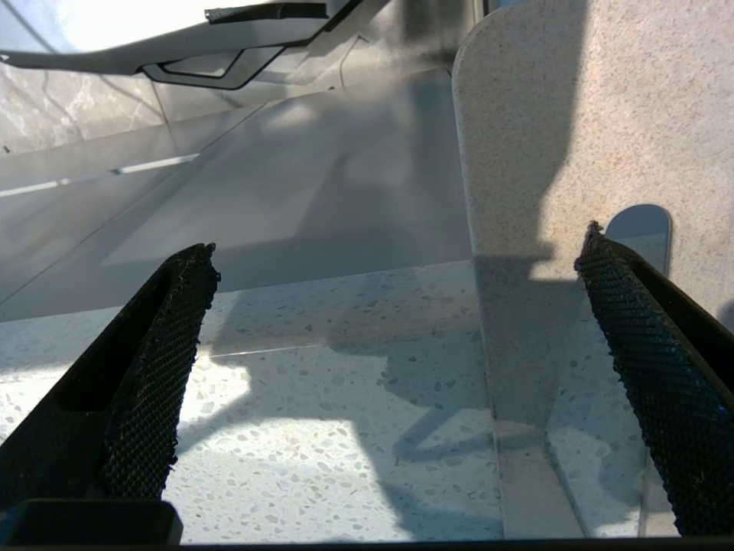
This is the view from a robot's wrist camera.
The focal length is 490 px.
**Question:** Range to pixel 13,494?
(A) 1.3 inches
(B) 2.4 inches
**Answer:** B

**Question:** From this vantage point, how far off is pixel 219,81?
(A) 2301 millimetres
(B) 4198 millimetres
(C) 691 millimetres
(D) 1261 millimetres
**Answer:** C

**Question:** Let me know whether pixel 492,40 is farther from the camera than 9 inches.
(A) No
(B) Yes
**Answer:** A

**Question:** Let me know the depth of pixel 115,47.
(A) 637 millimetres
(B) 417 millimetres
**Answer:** A

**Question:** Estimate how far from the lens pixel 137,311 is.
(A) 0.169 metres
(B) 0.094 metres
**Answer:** B

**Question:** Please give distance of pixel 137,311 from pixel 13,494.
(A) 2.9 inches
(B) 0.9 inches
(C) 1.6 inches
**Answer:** C

